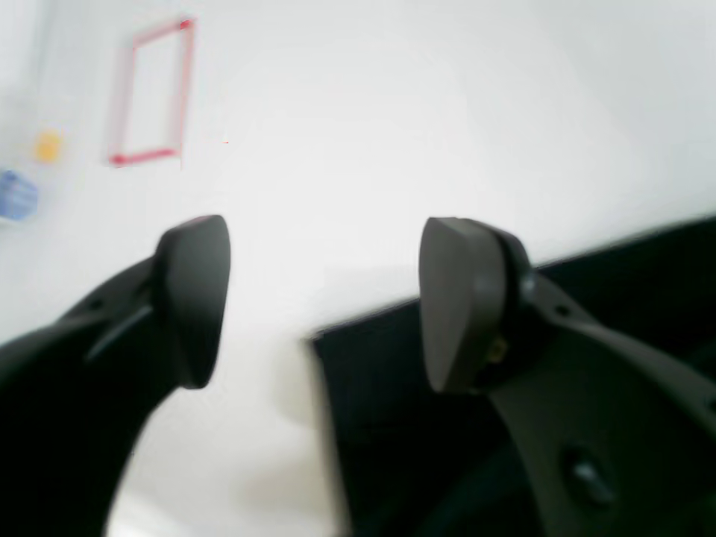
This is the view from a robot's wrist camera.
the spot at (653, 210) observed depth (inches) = 9.6
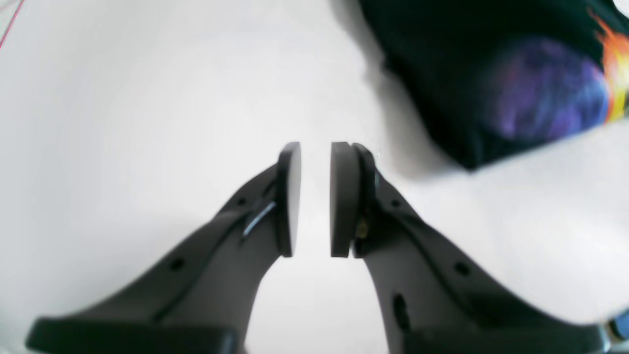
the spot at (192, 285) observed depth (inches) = 2.2
